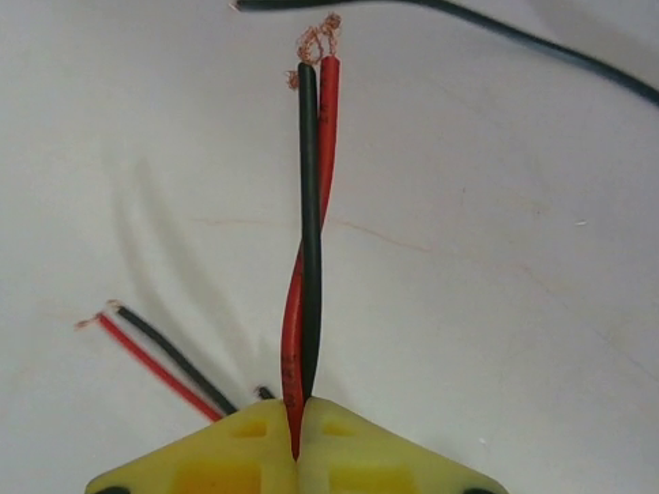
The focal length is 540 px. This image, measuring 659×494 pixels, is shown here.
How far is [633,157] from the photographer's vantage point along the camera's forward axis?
0.483 feet

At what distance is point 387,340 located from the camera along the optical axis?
0.493 feet

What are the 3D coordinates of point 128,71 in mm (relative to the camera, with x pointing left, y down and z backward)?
(66, -58, -170)

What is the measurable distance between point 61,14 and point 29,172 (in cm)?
5.6

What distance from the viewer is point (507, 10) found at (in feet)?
0.512

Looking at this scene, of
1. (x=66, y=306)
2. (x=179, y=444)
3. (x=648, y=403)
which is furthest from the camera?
(x=66, y=306)

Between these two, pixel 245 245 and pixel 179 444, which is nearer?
pixel 179 444

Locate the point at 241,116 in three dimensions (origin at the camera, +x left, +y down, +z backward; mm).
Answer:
(27, -40, -163)

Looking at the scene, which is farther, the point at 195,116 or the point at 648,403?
the point at 195,116

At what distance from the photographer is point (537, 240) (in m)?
0.148

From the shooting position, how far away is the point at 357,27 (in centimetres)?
16.1

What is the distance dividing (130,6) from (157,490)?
6.37 inches

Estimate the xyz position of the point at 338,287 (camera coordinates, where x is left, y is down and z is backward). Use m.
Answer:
(-0.002, 0.012, -0.154)

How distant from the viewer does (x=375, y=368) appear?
15.0 centimetres

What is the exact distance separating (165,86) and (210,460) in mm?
131

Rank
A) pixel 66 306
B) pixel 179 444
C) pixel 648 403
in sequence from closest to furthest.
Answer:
pixel 179 444
pixel 648 403
pixel 66 306

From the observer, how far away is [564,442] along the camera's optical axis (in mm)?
142

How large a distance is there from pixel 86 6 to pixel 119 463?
5.91 inches

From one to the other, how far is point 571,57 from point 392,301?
0.084 m

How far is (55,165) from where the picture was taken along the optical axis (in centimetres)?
17.0

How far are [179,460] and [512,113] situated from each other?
12.7 cm

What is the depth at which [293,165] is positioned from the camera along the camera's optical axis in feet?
0.522
